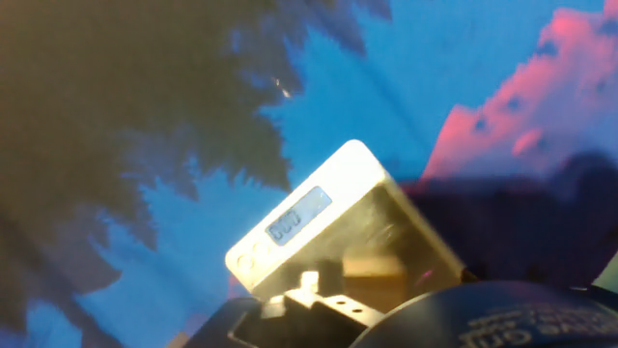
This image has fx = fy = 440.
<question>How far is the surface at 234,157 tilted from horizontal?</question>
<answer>0 deg</answer>
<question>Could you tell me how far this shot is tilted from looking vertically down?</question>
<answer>7 deg</answer>
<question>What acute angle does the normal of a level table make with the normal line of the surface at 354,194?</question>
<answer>4 deg</answer>
